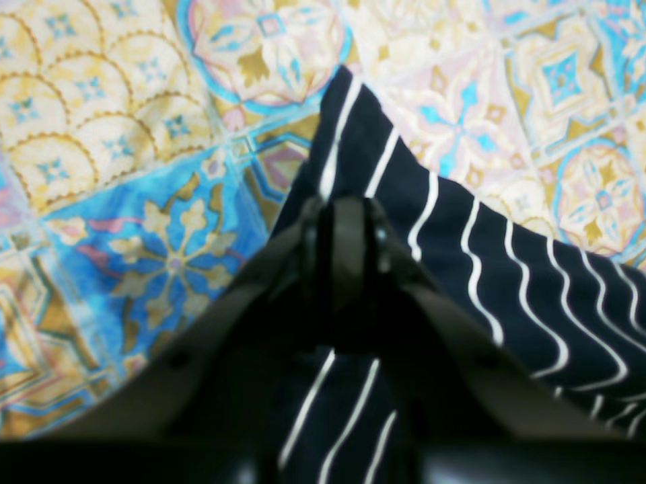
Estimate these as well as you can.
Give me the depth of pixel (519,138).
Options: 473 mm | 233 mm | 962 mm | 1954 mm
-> 233 mm
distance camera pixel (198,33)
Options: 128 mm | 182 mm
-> 182 mm
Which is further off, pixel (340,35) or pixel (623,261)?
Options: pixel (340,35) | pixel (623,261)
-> pixel (623,261)
